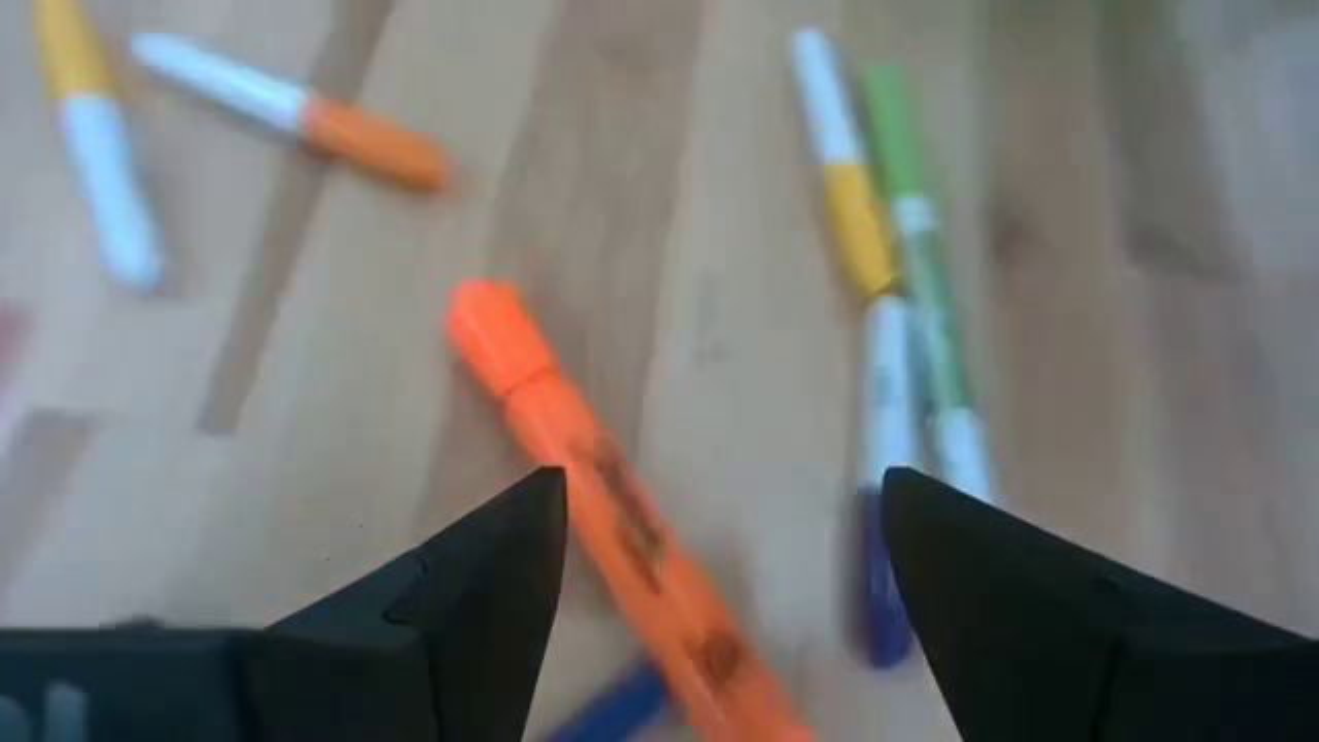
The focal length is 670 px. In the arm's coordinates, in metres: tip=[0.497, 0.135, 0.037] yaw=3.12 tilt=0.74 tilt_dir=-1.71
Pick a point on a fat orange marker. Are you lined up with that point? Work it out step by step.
Fat orange marker: pixel (600, 495)
Where the gripper would land, going straight down: (684, 530)
Gap right in the image ≈ -0.020 m
Gap up in the image ≈ 0.005 m
Image right, in the arm's axes = (cos(yaw), sin(yaw)) = (cos(3.12), sin(3.12)) = (-1.000, 0.022)
Image up, in the arm's axes = (-sin(yaw), cos(yaw)) = (-0.022, -1.000)
Move = gap right * image right + gap up * image up = -0.020 * (-1.000, 0.022) + 0.005 * (-0.022, -1.000) = (0.020, -0.005) m
New position = tip + move = (0.497, 0.135) + (0.020, -0.005) = (0.517, 0.130) m
Distance to move = sqrt(0.020^2 + (-0.005)^2) = 0.021 m
Lined up (within 0.02 m)? 0.021 >= 0.02, so no
